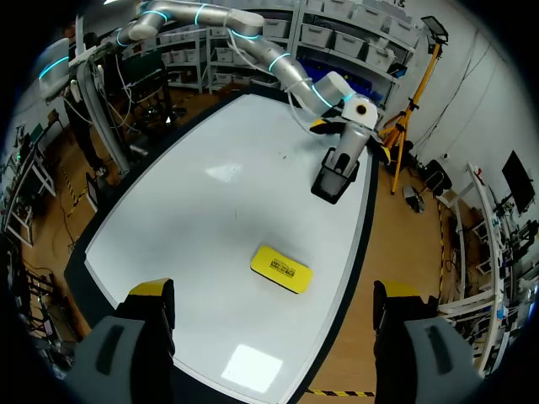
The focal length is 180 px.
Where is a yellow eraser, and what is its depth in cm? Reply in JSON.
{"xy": [292, 275], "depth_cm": 29.6}
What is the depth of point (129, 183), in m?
0.38
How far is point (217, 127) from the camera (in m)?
0.53
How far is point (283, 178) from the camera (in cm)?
44.2
